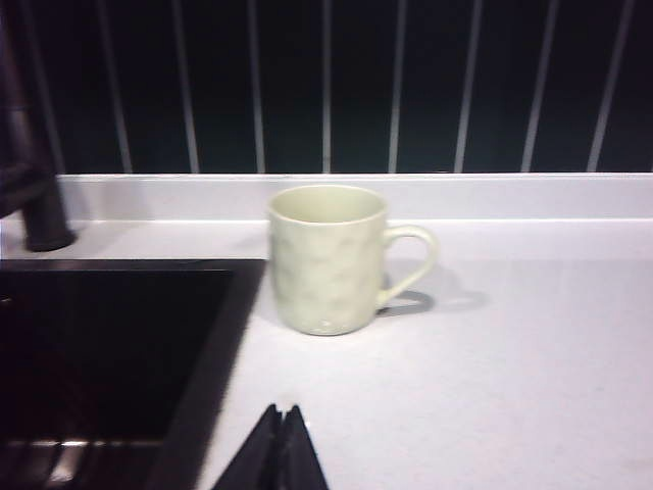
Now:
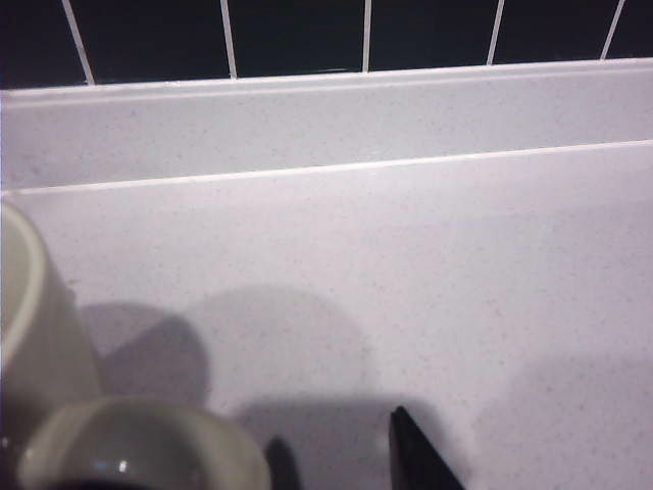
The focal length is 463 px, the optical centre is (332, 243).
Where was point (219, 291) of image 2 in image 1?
[388, 259]
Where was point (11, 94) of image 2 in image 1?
[291, 177]
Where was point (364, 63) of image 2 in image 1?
[455, 169]
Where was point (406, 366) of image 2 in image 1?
[475, 284]
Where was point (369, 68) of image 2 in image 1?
[459, 172]
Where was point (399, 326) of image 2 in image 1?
[473, 274]
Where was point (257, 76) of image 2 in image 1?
[402, 173]
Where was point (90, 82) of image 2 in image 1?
[325, 173]
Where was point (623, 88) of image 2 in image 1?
[603, 186]
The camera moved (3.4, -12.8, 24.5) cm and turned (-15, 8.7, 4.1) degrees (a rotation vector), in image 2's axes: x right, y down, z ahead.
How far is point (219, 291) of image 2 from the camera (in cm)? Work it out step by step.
Same point in image 1: (388, 259)
Lens distortion: small
Without the rotation = (388, 259) rotated by (15, -8.7, -4.1) degrees = (314, 134)
Parallax in y = 134 − 291 = -157 px
Pixels from centre = 134 − 243 = -109 px
Depth = (focal length × move down − pixels from centre × move ahead) ÷ parallax = (463 × (-12.8) − (-109) × 24.5) ÷ (-157) = (-5926.4 − (-2670.5)) ÷ (-157) = -3255.9 ÷ (-157) = 20.7 cm
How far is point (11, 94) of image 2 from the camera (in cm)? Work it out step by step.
Same point in image 1: (291, 177)
Lens distortion: small
Without the rotation = (291, 177) rotated by (15, -8.7, -4.1) degrees = (202, 48)
Parallax in x = 202 − 11 = 191 px
Pixels from centre = 202 − 332 = -130 px
Depth = (focal length × move right − pixels from centre × move ahead) ÷ parallax = (463 × 3.4 − (-130) × 24.5) ÷ 191 = (1574.2 − (-3185)) ÷ 191 = 4759.2 ÷ 191 = 24.9 cm
